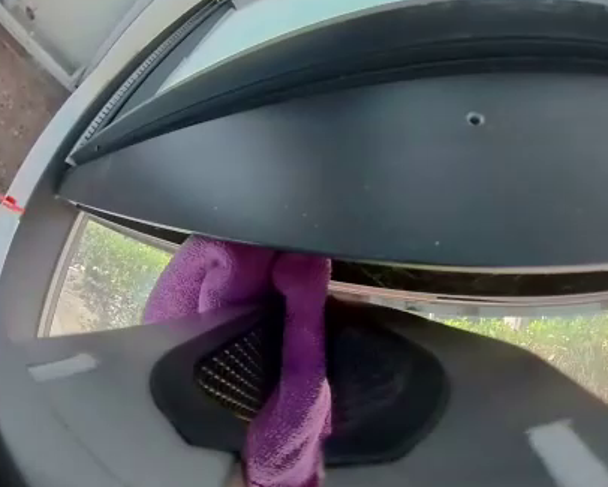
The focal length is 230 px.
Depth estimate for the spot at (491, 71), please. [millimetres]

51 mm

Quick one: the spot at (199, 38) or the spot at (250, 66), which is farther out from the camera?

the spot at (199, 38)

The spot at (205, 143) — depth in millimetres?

111 mm

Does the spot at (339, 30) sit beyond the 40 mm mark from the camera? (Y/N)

Y

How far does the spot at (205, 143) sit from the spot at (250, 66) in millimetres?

48 mm

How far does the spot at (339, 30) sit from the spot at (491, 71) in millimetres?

61 mm

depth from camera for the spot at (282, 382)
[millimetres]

105 mm

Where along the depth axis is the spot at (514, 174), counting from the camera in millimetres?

44 mm

